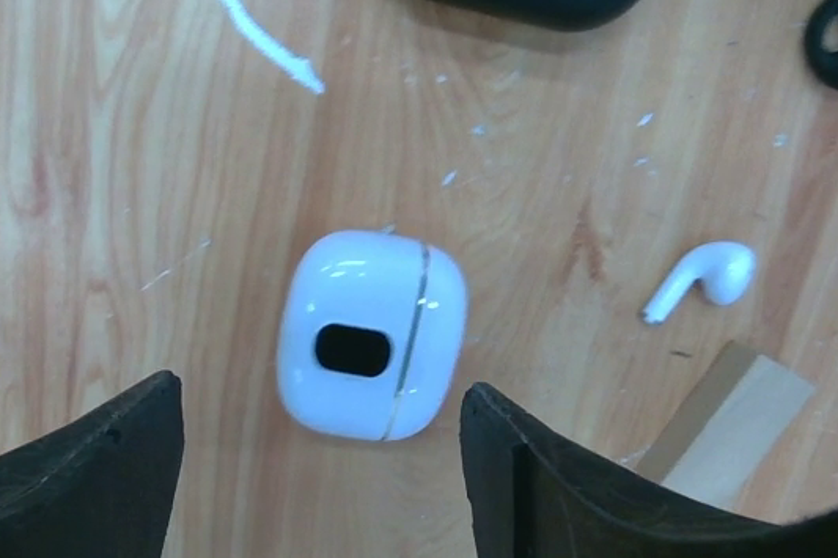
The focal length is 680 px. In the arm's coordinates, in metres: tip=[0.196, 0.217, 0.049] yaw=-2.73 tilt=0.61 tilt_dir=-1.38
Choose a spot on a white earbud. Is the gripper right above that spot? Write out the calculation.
White earbud: at (717, 263)
Where the gripper would land: (314, 369)
Offset right in the picture ≈ 0.113 m
Offset up in the picture ≈ 0.018 m
Picture right, in the arm's axes = (cos(yaw), sin(yaw)) = (cos(-2.73), sin(-2.73)) = (-0.916, -0.400)
Picture up, in the arm's axes = (-sin(yaw), cos(yaw)) = (0.400, -0.916)
Move = offset right * picture right + offset up * picture up = 0.113 * (-0.916, -0.400) + 0.018 * (0.400, -0.916) = (-0.096, -0.062) m
Goal = tip + move = (0.196, 0.217) + (-0.096, -0.062) = (0.100, 0.155) m
Distance to move = sqrt((-0.096)^2 + (-0.062)^2) = 0.114 m
Lined up (within 0.02 m)? 0.114 >= 0.02, so no
